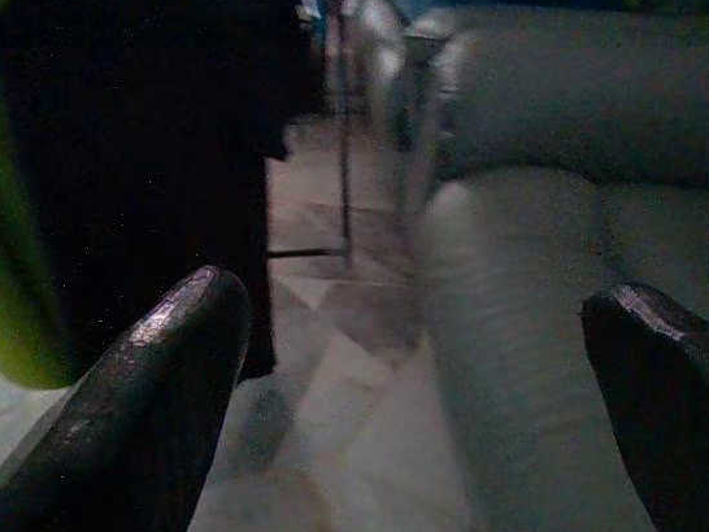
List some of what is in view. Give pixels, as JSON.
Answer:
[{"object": "sofa", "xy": [581, 225]}]

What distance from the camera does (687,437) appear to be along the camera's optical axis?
6.9cm

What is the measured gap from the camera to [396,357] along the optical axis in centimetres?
100.7

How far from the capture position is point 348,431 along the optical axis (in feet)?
2.934

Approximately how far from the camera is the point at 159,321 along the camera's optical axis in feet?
0.249

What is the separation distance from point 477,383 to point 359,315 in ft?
1.843

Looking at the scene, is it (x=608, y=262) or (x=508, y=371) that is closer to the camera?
(x=508, y=371)

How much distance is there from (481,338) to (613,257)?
21.9 cm

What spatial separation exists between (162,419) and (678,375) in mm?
69

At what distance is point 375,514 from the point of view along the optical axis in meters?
0.799

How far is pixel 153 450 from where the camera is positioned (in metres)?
0.064

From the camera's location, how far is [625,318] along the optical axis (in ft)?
0.279

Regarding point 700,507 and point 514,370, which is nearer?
point 700,507

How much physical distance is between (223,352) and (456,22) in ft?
2.833

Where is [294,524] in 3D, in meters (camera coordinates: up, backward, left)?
(-0.392, -0.790, 0.091)

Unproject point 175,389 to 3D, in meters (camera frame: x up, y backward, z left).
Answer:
(-0.016, -0.069, 0.023)

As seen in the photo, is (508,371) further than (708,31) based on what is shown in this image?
No

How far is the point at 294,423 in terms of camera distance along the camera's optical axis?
35.65 inches
